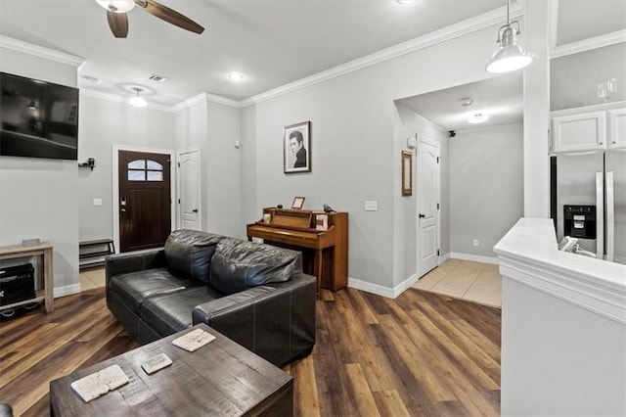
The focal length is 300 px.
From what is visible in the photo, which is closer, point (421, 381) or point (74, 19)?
point (421, 381)

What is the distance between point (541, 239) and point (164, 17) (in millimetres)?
2866

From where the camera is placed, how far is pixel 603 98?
2869 millimetres

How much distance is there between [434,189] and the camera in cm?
473

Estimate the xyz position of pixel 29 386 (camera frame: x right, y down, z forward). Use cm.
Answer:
(-185, 116, 194)

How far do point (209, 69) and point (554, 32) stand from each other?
3911mm

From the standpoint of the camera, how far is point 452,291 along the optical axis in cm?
376

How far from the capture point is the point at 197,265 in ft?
8.77

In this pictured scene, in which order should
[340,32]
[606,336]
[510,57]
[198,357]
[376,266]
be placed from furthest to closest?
[376,266] → [340,32] → [510,57] → [198,357] → [606,336]

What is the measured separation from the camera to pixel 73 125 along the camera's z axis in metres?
3.69

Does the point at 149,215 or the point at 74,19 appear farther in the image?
the point at 149,215

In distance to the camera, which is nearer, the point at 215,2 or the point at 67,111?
the point at 215,2

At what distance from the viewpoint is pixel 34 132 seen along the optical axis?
3377 mm

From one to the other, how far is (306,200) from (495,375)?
3.01 metres

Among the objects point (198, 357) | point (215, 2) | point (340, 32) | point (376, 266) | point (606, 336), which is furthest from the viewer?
point (376, 266)

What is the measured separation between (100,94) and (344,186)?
4455 mm

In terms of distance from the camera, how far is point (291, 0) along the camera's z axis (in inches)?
102

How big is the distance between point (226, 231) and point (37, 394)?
3.52 metres

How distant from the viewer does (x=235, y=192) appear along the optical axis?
17.7 ft

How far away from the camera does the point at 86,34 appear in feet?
10.4

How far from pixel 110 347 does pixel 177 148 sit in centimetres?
426

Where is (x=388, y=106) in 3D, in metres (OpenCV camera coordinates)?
(0.90, -1.22, 3.52)

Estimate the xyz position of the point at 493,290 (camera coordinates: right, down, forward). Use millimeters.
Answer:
(2299, 1040, 3766)
